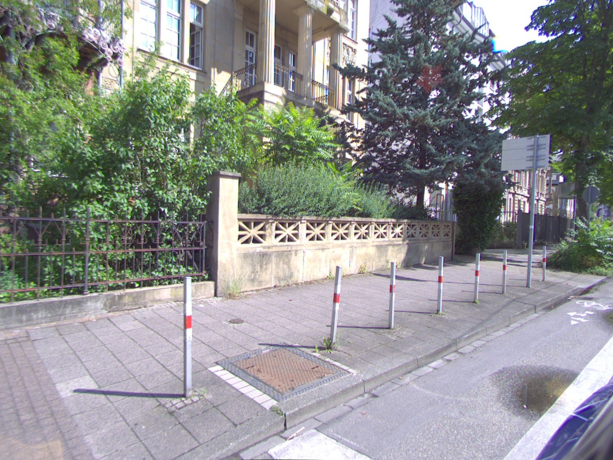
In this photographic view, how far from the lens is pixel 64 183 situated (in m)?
5.37

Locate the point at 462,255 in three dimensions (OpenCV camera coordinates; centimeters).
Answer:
(627, 98, 1598)

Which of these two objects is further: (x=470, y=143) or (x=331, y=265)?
(x=470, y=143)

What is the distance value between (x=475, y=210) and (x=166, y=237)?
13753 mm

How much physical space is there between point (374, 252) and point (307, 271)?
266 centimetres

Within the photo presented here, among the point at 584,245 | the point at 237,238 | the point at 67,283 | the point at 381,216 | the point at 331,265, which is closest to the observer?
the point at 67,283

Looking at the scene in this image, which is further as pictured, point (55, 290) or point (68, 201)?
point (68, 201)

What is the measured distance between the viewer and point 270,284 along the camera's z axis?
7315 mm

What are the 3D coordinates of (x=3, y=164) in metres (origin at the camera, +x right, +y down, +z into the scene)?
(-5.90, -1.23, 6.97)

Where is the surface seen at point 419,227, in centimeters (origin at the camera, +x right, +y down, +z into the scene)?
(352, -6, 1222)

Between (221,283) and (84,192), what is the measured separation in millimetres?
2483

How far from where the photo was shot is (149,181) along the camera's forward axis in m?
5.84

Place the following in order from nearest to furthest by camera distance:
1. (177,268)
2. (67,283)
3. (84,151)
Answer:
(67,283)
(84,151)
(177,268)

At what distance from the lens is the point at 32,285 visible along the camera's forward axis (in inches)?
179

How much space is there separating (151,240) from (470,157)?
9.83 m

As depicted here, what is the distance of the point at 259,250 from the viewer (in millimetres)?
7047

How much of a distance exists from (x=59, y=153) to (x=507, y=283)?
964 centimetres

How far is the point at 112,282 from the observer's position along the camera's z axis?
5206 mm

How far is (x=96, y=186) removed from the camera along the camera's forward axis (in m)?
5.08

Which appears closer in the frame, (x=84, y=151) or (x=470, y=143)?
(x=84, y=151)

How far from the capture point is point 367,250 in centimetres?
992

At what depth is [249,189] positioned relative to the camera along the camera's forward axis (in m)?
7.92

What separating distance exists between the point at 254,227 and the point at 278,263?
35.3 inches
